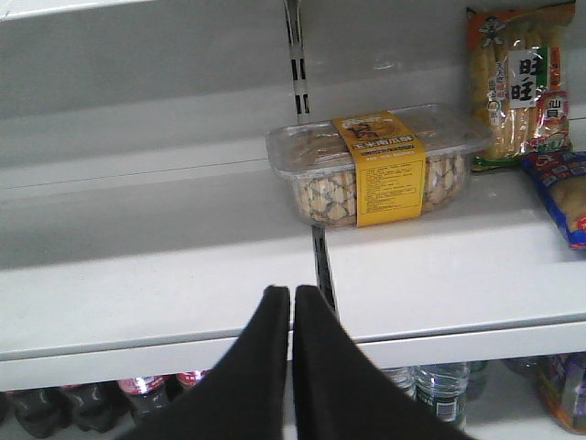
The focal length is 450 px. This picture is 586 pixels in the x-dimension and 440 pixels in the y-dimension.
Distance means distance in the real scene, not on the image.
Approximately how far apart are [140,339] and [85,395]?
29.1cm

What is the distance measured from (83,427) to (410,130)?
61.9 centimetres

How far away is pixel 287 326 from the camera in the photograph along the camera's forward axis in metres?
0.096

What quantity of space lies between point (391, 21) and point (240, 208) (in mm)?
336

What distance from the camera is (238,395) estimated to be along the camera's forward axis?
0.069 meters

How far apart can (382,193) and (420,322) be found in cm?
16.7

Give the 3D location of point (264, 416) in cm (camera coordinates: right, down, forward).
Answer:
(-0.4, 2.9, 6.3)

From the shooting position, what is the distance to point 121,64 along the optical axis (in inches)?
25.91

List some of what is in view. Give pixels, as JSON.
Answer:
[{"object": "yellow band", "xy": [380, 170]}]

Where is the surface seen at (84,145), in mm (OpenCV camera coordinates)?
(-328, -93, 711)

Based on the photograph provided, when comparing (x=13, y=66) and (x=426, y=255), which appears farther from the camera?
(x=13, y=66)

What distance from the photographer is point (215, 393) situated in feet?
0.228

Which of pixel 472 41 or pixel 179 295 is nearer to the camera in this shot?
pixel 179 295

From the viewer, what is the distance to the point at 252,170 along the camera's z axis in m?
0.698

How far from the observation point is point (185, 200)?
0.635 metres

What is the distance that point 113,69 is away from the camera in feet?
2.170

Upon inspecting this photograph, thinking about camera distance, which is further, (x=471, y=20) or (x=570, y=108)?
(x=570, y=108)

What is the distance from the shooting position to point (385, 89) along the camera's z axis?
0.684 metres
